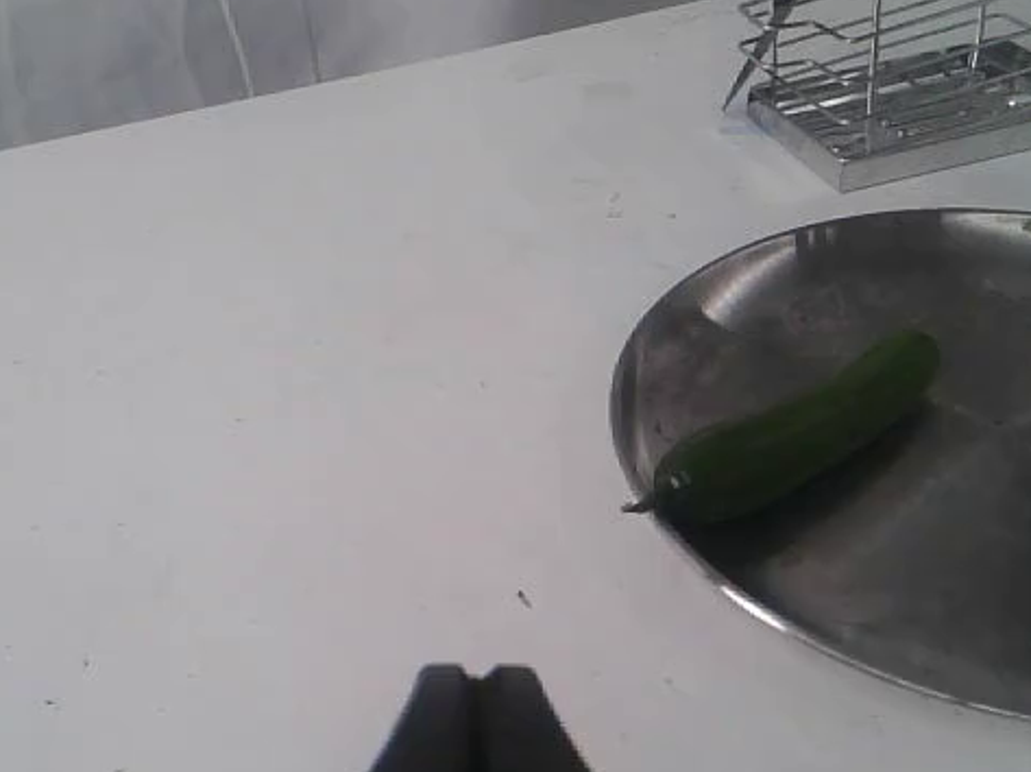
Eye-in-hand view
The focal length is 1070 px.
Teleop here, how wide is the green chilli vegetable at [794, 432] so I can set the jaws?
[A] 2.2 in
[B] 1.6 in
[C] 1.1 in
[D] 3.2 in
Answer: C
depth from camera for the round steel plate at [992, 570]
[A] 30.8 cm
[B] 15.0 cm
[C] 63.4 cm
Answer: A
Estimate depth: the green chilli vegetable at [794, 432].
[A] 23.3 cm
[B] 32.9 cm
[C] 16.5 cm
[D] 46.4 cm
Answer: B
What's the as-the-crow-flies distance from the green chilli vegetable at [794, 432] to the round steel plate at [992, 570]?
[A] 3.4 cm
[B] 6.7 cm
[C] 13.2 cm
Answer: B
